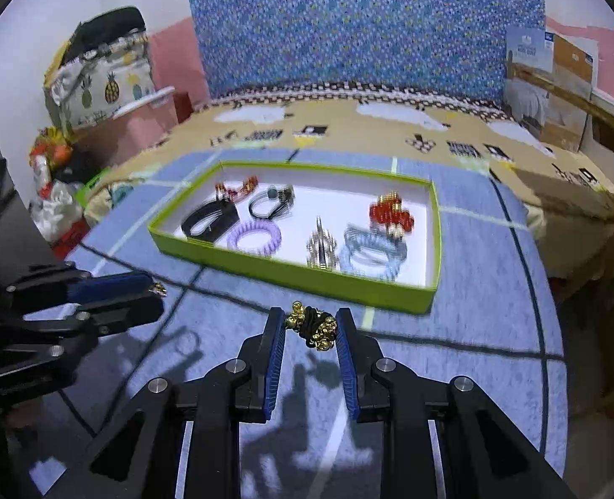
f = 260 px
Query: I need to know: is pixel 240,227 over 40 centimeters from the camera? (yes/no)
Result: No
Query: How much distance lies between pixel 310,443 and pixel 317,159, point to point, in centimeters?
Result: 35.4 centimeters
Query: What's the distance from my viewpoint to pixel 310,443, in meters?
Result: 0.123 meters
